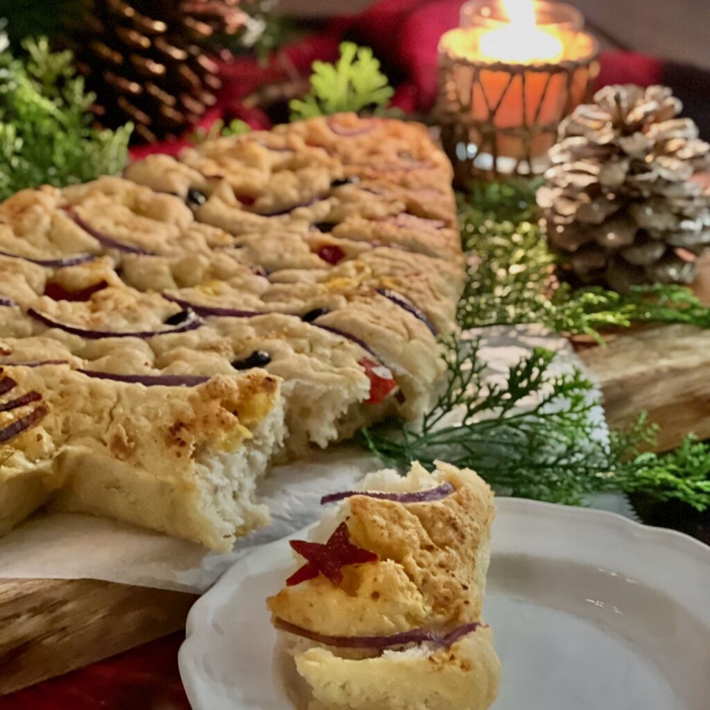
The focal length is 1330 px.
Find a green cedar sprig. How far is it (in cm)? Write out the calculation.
Position in the image: (344, 85)
Edge pixels: (290, 109), (380, 71)
Size in the image = √((380 - 290)² + (109 - 71)²) = 98 px
True size ≈ 5.7 cm
Depth = focal length · true size / size in the image = 1330 · 5.7 / 98 = 77.4 cm
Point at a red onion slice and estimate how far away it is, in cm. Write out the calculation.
Position in the image: (383, 641)
Edge pixels: (274, 623), (485, 625)
Size in the image = √((485 - 274)² + (625 - 623)²) = 211 px
True size ≈ 6.3 cm
Depth = focal length · true size / size in the image = 1330 · 6.3 / 211 = 39.7 cm
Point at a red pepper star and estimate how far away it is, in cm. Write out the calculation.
Position in the image: (328, 557)
Edge pixels: (286, 580), (376, 553)
Size in the image = √((376 - 286)² + (580 - 553)²) = 94 px
True size ≈ 2.9 cm
Depth = focal length · true size / size in the image = 1330 · 2.9 / 94 = 41.0 cm
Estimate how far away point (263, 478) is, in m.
0.479
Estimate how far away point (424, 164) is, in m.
0.647
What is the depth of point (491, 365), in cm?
56.3
